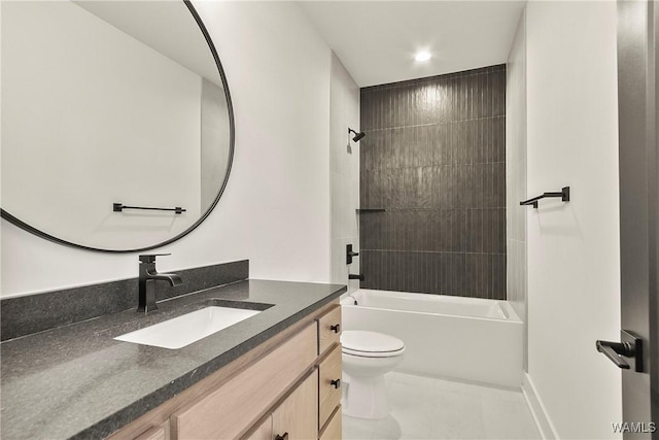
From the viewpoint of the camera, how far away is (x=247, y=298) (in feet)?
4.07

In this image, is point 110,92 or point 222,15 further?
point 222,15

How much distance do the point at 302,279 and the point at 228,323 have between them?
1.16m

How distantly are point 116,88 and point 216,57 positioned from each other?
1.73ft

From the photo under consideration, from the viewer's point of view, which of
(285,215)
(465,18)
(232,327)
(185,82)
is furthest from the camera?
(465,18)

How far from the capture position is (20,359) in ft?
2.20

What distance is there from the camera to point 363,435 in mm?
1893

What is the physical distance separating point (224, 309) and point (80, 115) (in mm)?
734

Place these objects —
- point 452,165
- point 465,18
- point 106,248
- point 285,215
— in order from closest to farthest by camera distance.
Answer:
point 106,248 < point 285,215 < point 465,18 < point 452,165

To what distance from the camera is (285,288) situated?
142cm

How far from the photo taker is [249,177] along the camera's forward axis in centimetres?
174

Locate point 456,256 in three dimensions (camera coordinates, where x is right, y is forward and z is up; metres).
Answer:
(1.24, 3.34, -0.35)

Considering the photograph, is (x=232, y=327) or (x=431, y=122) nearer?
(x=232, y=327)

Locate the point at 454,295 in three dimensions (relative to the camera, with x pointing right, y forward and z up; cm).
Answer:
(122, 335, -73)

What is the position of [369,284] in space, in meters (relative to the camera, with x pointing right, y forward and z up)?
(0.42, 3.67, -0.69)

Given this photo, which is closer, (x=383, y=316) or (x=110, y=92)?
(x=110, y=92)

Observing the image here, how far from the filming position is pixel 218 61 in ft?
4.92

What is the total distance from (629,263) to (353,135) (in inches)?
117

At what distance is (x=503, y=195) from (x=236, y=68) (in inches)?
103

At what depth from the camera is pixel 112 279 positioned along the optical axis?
3.42 feet

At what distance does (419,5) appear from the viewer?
7.65 feet

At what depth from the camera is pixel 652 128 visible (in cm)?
65

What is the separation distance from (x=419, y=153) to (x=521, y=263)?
1.48 metres
